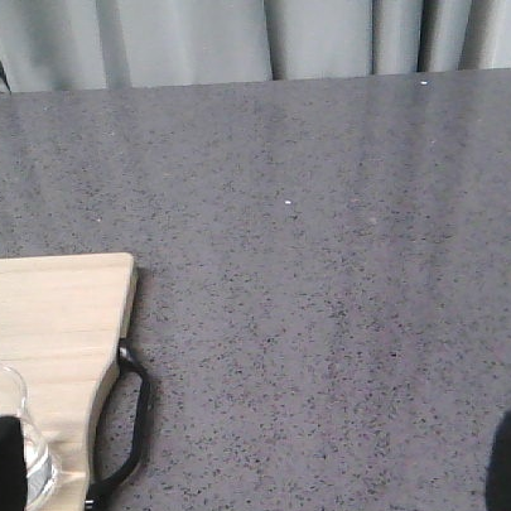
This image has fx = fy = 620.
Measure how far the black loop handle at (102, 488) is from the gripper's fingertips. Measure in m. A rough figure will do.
0.21 metres, roughly.

